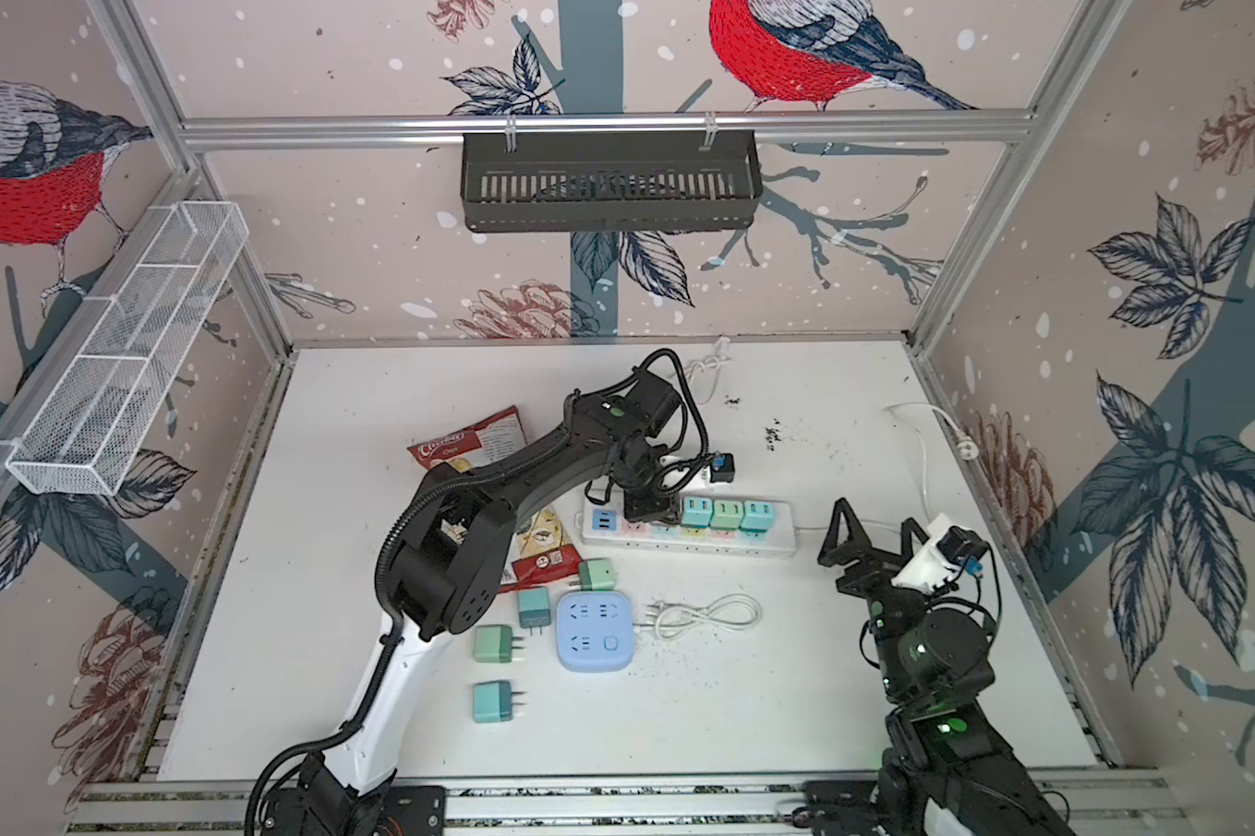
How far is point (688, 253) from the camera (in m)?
1.15
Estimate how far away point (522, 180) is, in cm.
95.6
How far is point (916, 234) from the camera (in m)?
1.09
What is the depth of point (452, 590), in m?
0.57
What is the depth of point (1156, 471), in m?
0.75
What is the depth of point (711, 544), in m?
0.94
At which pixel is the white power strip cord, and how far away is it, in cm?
(968, 448), 110.5 cm
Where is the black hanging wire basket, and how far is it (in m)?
(511, 181), 0.956 m
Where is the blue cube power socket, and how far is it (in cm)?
(595, 633), 86.4 cm
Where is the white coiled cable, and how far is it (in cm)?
(732, 608), 90.8 cm
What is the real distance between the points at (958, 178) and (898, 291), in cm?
22.1
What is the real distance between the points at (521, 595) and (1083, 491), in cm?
74.6
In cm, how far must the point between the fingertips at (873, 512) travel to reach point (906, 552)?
6.4
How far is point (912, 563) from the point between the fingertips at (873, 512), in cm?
10.7
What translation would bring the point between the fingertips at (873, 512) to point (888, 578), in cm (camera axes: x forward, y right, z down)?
-9.1, -2.5, 5.3
